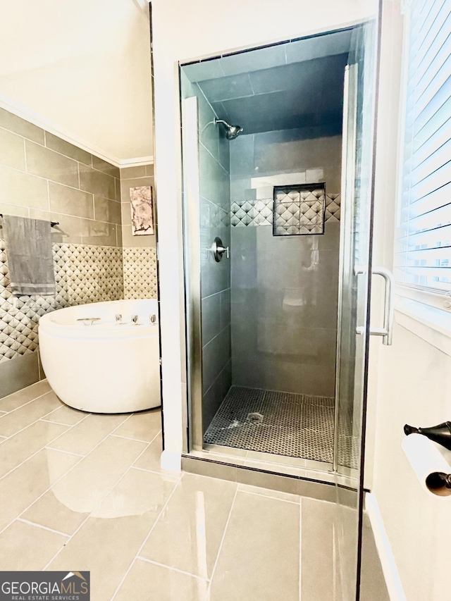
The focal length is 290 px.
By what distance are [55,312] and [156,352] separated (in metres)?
1.18

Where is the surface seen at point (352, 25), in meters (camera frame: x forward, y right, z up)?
(1.19, 0.53, 1.14)

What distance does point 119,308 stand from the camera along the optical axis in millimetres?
3268

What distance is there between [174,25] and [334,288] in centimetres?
192

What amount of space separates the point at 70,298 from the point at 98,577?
8.38ft

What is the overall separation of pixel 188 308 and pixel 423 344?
1.06 meters

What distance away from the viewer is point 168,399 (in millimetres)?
1616

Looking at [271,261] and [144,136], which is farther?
[144,136]

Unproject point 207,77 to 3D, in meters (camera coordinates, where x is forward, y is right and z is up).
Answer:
(1.49, -0.09, 1.15)

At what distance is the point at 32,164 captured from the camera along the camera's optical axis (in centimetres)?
259

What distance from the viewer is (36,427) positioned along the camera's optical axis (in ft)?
6.60

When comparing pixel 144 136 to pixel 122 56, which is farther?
pixel 144 136

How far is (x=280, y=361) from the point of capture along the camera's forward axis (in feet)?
8.42

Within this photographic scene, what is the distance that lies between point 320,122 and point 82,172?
2.48m

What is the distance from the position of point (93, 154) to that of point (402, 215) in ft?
11.0

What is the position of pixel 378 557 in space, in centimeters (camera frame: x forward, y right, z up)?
(111, 59, -99)

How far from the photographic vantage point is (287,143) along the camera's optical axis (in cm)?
236

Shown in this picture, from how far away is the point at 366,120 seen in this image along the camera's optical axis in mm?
753

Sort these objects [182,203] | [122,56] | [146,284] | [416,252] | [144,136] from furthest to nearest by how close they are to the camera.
[146,284]
[144,136]
[122,56]
[182,203]
[416,252]

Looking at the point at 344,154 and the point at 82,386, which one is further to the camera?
the point at 82,386

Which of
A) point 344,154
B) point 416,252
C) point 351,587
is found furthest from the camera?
point 344,154

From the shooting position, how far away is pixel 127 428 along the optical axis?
2014mm

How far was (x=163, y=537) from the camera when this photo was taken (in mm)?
1219
